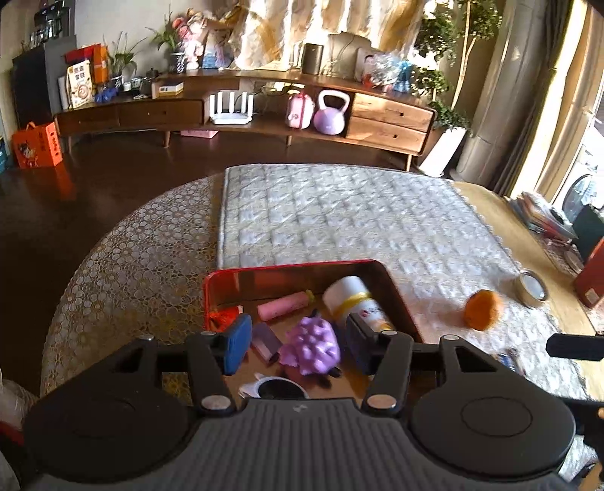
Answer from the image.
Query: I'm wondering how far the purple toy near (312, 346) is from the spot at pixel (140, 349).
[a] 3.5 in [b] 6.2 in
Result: [b] 6.2 in
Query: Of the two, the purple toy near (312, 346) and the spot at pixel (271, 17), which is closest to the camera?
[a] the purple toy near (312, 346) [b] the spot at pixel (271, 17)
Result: [a] the purple toy near (312, 346)
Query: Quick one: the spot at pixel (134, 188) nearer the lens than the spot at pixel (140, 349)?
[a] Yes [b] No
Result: [b] No
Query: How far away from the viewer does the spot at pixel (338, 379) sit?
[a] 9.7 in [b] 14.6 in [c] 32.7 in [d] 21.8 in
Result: [a] 9.7 in
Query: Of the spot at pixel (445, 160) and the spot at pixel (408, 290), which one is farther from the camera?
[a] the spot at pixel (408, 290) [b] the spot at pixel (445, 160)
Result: [b] the spot at pixel (445, 160)
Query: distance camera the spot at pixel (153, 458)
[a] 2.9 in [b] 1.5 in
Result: [b] 1.5 in
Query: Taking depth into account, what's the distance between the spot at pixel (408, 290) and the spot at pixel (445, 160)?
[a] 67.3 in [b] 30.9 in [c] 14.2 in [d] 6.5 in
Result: [a] 67.3 in
